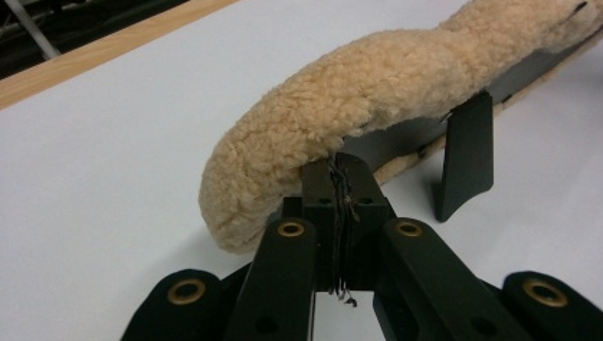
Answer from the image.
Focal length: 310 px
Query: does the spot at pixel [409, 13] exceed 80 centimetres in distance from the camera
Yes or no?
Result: no
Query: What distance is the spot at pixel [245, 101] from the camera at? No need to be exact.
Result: 28 centimetres
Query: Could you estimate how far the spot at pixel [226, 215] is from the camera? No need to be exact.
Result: 11 centimetres
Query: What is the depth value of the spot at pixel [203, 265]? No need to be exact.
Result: 19 centimetres
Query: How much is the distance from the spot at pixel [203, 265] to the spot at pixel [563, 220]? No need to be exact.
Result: 23 centimetres
